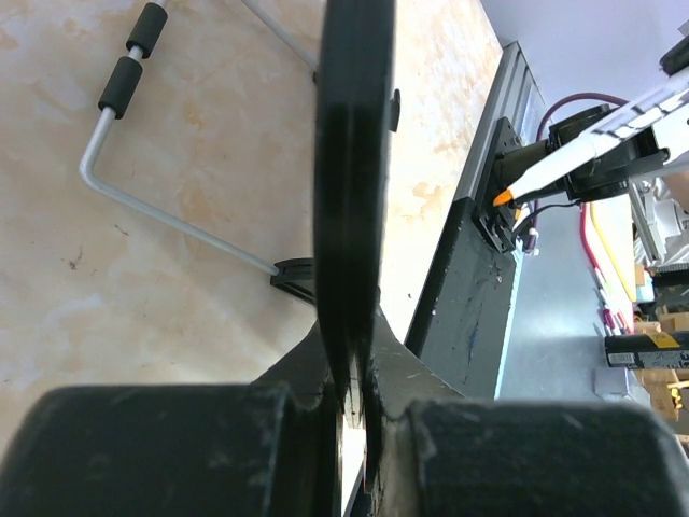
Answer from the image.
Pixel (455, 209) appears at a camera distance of 43 centimeters.
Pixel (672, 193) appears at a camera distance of 127 centimeters.
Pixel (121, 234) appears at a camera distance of 18 centimeters.
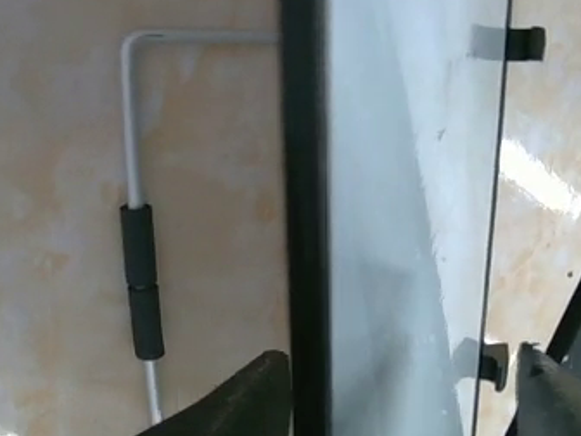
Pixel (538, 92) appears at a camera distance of 32 centimeters.
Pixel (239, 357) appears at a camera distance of 27 centimeters.
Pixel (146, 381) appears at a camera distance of 25 centimeters.
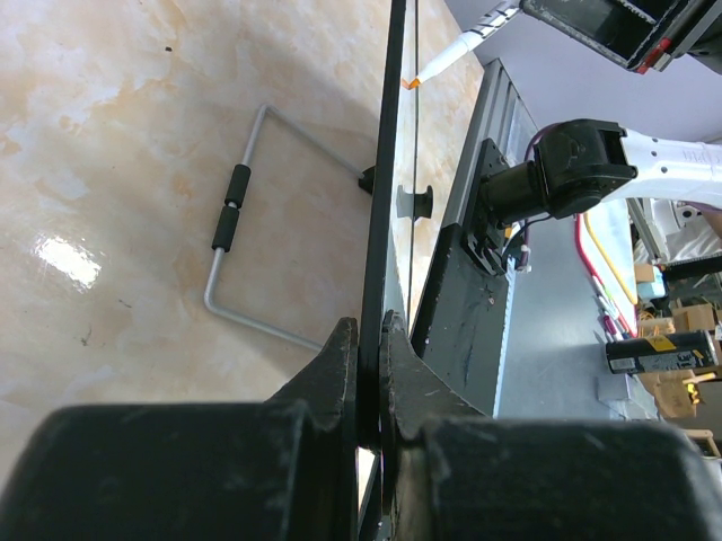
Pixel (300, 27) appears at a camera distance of 35 centimeters.
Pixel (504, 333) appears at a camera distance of 49 centimeters.
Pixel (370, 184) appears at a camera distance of 36 centimeters.
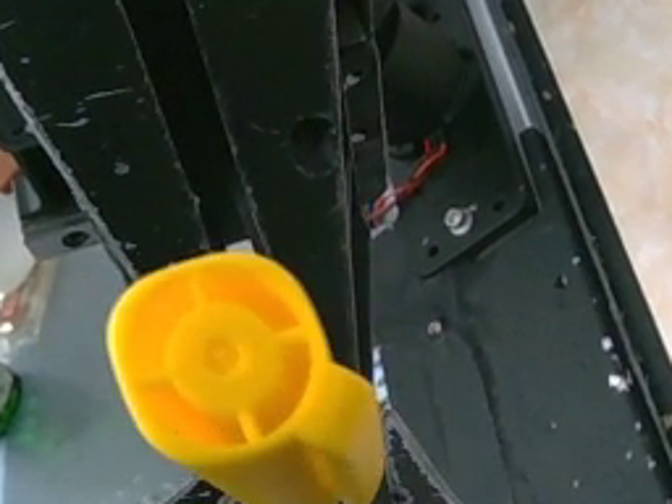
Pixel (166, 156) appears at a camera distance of 16 centimeters.
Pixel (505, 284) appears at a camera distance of 47 centimeters.
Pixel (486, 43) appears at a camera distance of 54 centimeters.
